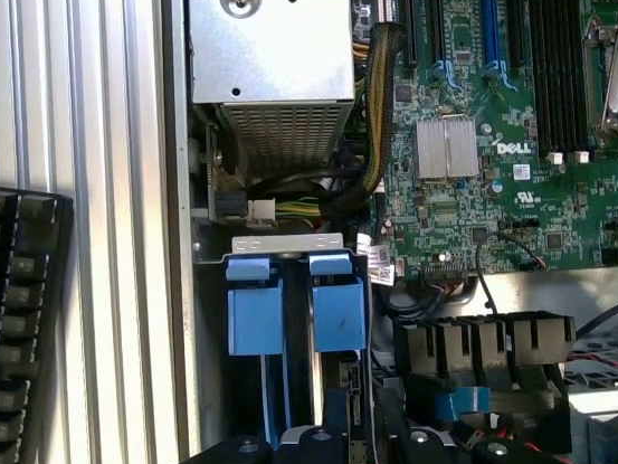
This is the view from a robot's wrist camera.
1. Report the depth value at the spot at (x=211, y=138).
19.1 centimeters
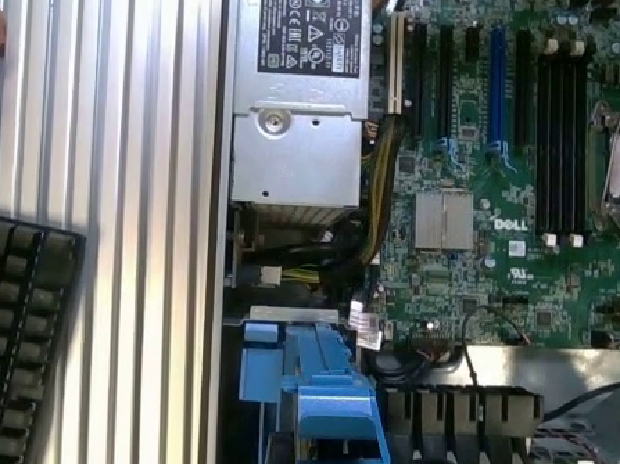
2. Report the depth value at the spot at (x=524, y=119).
42.4 centimeters
